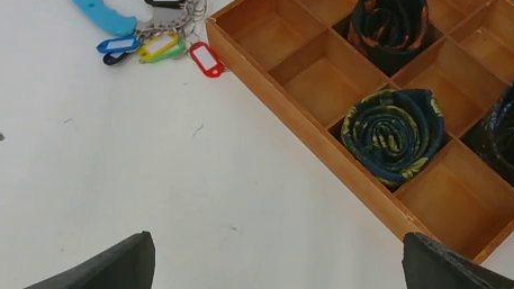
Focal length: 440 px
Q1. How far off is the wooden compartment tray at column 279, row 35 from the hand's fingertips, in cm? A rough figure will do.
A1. 39 centimeters

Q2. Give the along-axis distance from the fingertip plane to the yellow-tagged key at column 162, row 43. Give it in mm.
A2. 349 millimeters

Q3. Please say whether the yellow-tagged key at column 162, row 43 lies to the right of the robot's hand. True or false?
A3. false

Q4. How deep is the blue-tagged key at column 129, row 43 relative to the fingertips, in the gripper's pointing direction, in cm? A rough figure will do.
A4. 34 centimeters

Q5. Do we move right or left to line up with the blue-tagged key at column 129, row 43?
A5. left

